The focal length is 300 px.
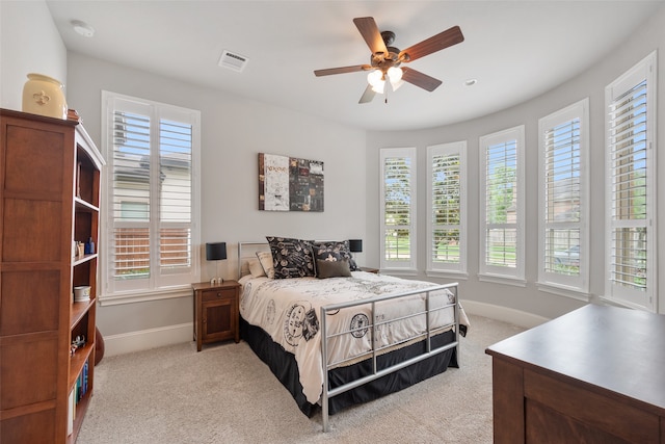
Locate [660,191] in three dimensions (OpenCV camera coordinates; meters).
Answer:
(2.50, -0.23, 2.26)

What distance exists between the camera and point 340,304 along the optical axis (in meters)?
2.05

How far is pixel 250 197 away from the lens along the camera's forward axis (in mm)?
3824

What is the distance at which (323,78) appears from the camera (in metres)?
3.26

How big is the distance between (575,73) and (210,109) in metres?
4.08

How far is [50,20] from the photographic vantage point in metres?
2.31

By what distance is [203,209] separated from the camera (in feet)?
11.4

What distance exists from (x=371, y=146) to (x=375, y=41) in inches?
116

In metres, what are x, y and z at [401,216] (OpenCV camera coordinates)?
(1.15, -0.09, 4.94)

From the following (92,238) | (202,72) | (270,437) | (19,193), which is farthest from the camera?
(202,72)

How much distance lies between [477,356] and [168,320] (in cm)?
329

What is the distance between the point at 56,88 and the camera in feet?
5.14

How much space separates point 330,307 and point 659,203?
2.63 metres

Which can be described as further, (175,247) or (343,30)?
(175,247)

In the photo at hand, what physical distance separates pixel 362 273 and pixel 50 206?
2899mm

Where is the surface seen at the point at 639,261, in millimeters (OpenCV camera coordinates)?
(2593, 333, 2504)

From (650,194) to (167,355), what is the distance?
178 inches

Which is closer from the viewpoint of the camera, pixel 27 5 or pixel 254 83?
pixel 27 5

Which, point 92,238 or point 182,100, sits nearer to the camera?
point 92,238

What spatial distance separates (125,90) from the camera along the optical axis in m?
3.08

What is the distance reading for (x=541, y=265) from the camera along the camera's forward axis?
369cm

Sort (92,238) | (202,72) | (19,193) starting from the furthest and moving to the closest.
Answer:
(202,72)
(92,238)
(19,193)

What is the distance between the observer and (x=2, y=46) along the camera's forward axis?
1597 millimetres
